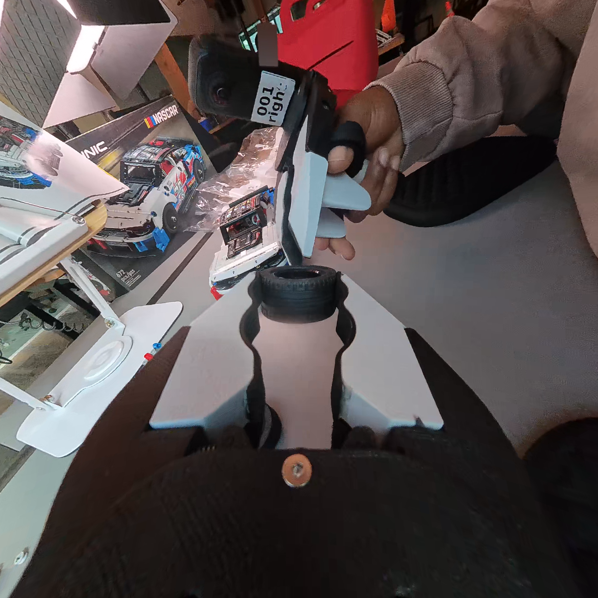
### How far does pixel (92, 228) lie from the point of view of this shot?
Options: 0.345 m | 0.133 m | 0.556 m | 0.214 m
0.345 m

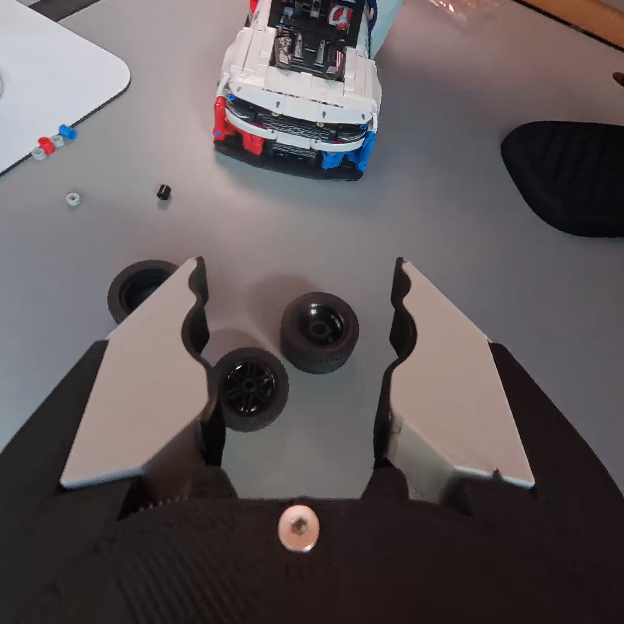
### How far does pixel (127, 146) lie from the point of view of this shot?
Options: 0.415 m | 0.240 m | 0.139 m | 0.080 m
0.240 m

